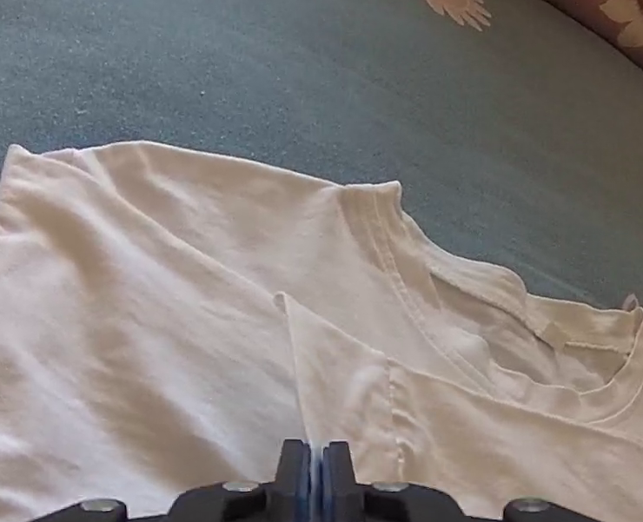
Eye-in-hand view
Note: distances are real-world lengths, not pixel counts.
Q1. How much distance lies between the spot at pixel (603, 471) and the spot at pixel (322, 121), point to point?
A1. approx 217 mm

Q2. The spot at pixel (21, 80) is how far from the camera?
A2. That's 246 mm.

Q3. What's the camera depth reading for the spot at pixel (603, 471)?
A3. The spot at pixel (603, 471) sits about 265 mm away.

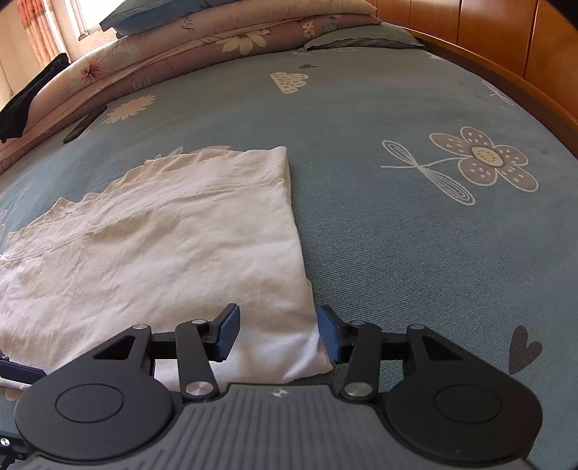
Q4. How much distance lies between the spot at pixel (423, 99) and the spot at pixel (473, 272), point to point?
A4. approx 341 mm

Q5. The spot at pixel (486, 148) is how far from the camera?
A5. That's 273 mm.

Q6. What's the camera depth reading for the spot at pixel (458, 147)?
A6. The spot at pixel (458, 147) sits about 278 mm away.

